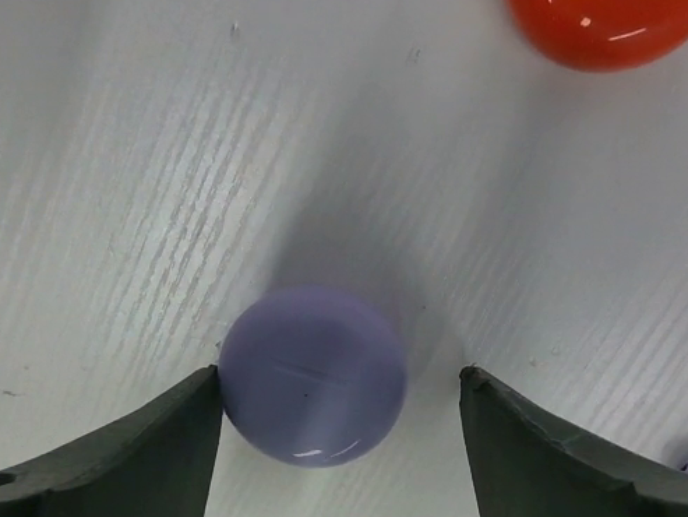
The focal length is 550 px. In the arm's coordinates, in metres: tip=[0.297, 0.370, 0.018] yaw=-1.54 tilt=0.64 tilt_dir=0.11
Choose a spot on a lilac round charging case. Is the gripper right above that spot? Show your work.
Lilac round charging case: at (313, 376)
Where the gripper would land: (340, 377)
Gap right in the picture ≈ -0.006 m
Gap up in the picture ≈ 0.005 m
Picture right, in the arm's axes = (cos(yaw), sin(yaw)) = (cos(-1.54), sin(-1.54)) = (0.031, -1.000)
Picture up, in the arm's axes = (-sin(yaw), cos(yaw)) = (1.000, 0.031)
Move = gap right * picture right + gap up * picture up = -0.006 * (0.031, -1.000) + 0.005 * (1.000, 0.031) = (0.005, 0.006) m
New position = tip + move = (0.297, 0.370) + (0.005, 0.006) = (0.302, 0.376) m
Distance to move = sqrt(0.005^2 + 0.006^2) = 0.008 m
Lined up (within 0.02 m)? 0.008 < 0.02, so yes
